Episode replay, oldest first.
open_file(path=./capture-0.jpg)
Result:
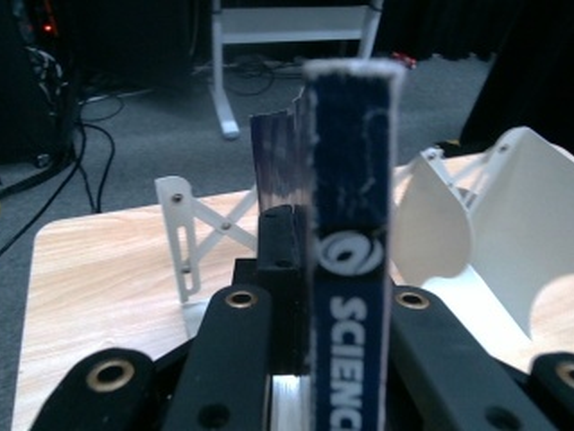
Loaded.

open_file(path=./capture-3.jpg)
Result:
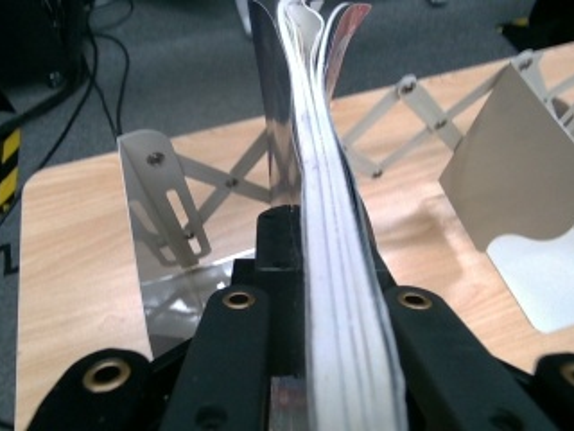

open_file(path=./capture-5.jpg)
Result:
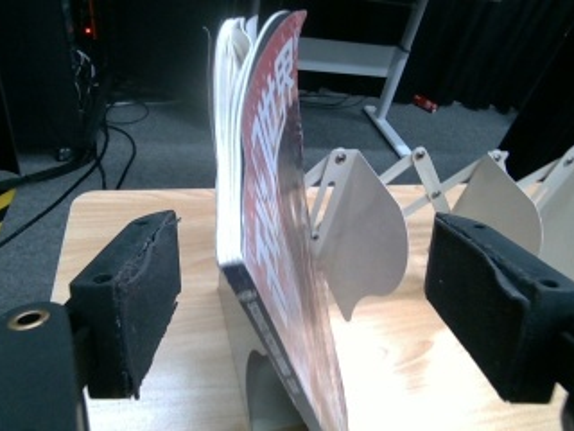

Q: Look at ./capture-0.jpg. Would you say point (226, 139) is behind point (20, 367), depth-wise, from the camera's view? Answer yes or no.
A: Yes.
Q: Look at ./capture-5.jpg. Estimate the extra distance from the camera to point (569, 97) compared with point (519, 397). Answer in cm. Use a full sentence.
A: Compared with point (519, 397), point (569, 97) is farther from the lens by 128 cm.
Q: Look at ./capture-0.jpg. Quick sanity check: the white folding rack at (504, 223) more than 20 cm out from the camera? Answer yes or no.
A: Yes.
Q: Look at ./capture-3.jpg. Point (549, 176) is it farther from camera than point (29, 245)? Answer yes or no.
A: No.
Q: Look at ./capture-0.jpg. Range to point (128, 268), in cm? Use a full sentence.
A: The photo places point (128, 268) at a depth of 42 cm.
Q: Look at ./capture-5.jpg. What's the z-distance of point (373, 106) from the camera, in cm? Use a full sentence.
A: The estimated depth of point (373, 106) from the camera is 225 cm.
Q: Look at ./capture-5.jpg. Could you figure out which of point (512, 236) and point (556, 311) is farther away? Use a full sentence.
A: Between point (512, 236) and point (556, 311), the one lying at greater depth is point (512, 236).
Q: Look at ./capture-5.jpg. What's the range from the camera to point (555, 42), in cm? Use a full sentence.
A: The z-distance from the camera to point (555, 42) is 234 cm.
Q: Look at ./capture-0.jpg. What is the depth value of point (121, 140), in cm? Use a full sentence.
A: The range from the camera to point (121, 140) is 156 cm.
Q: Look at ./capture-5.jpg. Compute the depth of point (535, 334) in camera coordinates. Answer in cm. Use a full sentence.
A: The distance between the lens and point (535, 334) is 7 cm.
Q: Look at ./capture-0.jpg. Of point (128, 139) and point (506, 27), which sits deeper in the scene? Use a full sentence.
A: Of the two, point (128, 139) and point (506, 27), the farther is point (506, 27).
